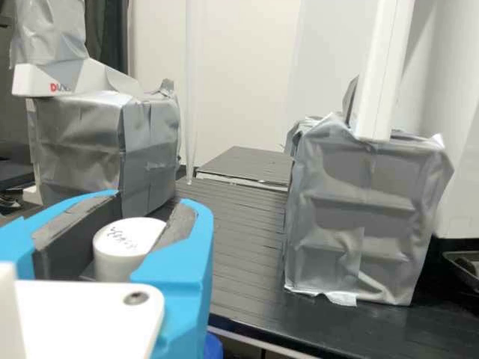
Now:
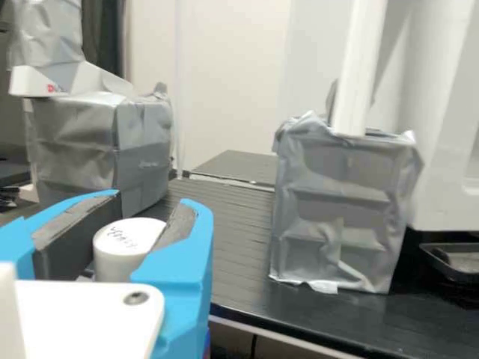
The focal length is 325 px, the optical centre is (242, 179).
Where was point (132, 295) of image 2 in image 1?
on the gripper
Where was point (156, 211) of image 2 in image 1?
[161, 212]
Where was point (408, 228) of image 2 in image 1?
[432, 237]
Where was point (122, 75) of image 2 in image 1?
[126, 71]
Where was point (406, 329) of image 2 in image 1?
[432, 347]
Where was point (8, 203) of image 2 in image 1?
[12, 204]
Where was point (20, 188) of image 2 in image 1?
[24, 190]
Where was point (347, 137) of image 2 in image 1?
[371, 141]
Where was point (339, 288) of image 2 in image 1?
[358, 300]
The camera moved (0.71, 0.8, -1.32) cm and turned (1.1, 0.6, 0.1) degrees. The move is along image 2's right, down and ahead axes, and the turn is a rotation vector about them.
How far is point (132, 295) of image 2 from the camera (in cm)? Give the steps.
In image 1: it moves with the camera, so can't triangulate
Depth ≈ 6.8 cm
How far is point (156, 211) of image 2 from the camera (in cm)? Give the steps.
In image 1: (161, 212)
Lens distortion: small
Without the rotation = (161, 212) rotated by (-1.1, -0.6, -0.1) degrees = (157, 219)
Parallax in y = 219 - 211 = 8 px, too small to triangulate
Depth ≈ 35.1 cm
